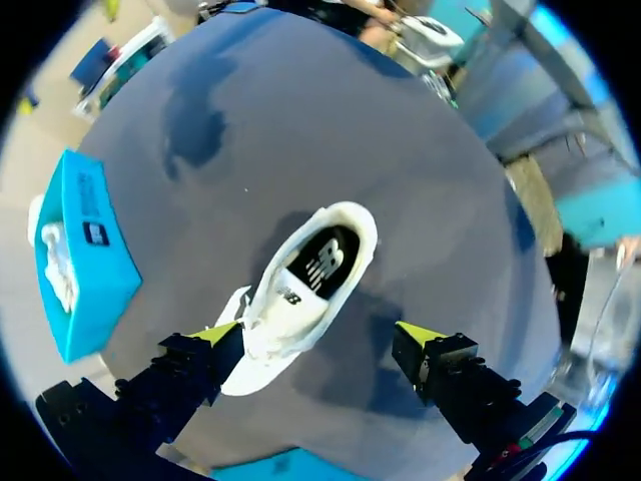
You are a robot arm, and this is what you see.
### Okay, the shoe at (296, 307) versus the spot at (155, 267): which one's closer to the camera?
Pretty sure it's the shoe at (296, 307).

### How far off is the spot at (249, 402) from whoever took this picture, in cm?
That's 25.8 cm.

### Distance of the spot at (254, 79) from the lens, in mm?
It's about 291 mm away.

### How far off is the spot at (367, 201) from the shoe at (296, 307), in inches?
Roughly 6.8 in.

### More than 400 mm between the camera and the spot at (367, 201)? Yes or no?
No.

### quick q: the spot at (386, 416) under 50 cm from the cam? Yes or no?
Yes.

